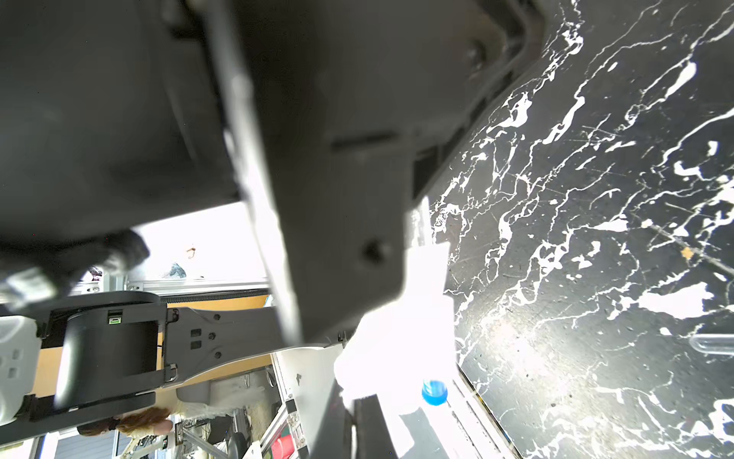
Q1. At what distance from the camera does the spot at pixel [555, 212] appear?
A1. 29.0 centimetres

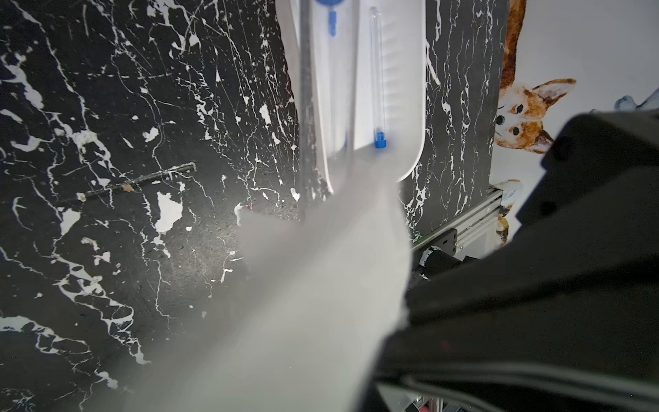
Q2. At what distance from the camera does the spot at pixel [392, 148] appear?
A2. 34.1 centimetres

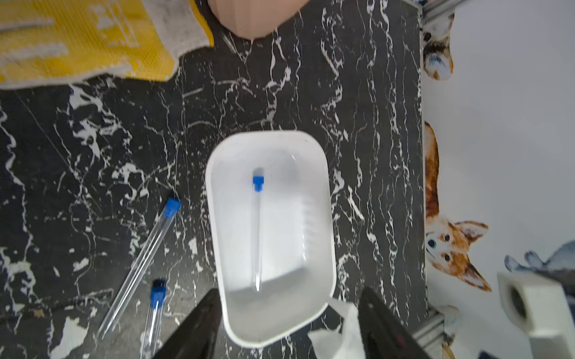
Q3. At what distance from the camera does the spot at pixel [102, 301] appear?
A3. 26.0 centimetres

